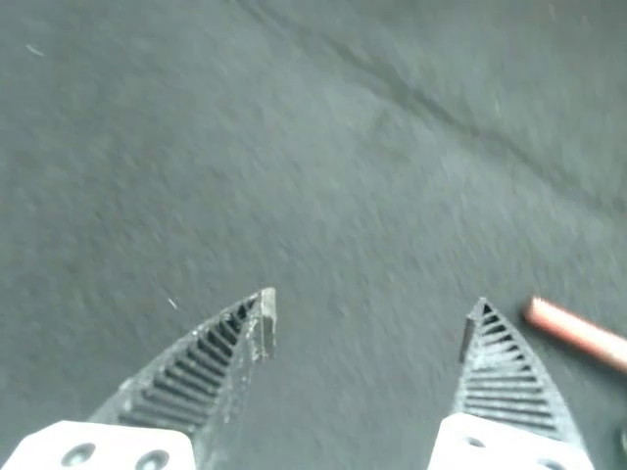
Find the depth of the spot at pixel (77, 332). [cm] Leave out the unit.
14.3
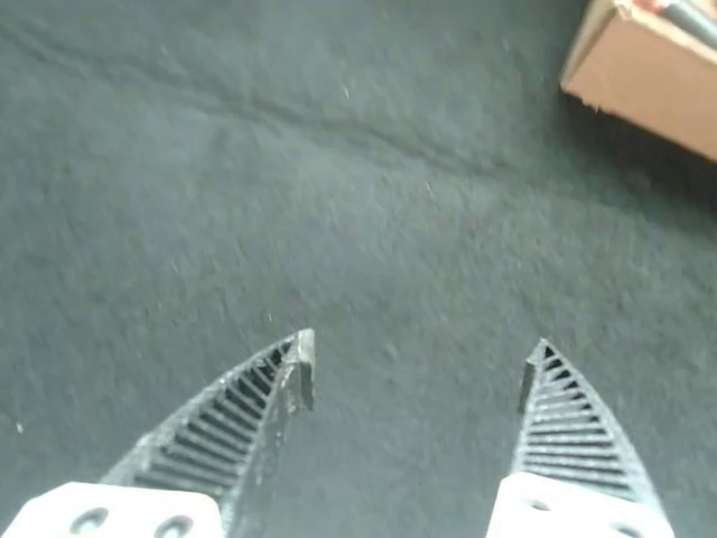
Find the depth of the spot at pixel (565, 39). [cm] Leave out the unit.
20.0
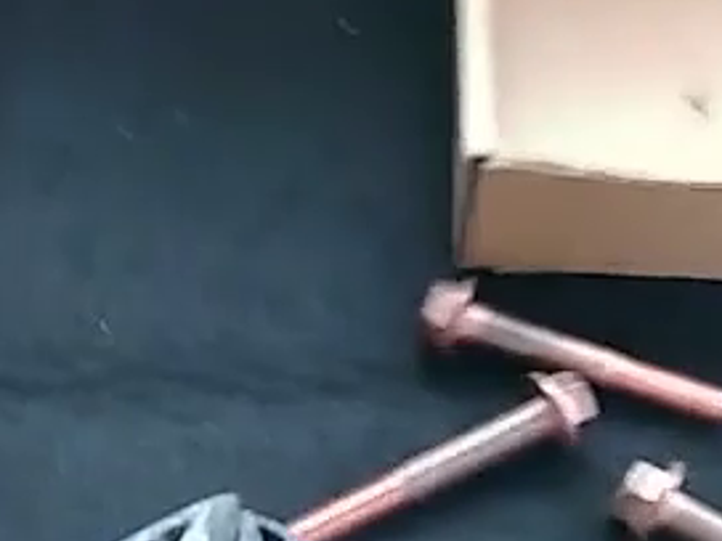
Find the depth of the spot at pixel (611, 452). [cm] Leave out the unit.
27.0
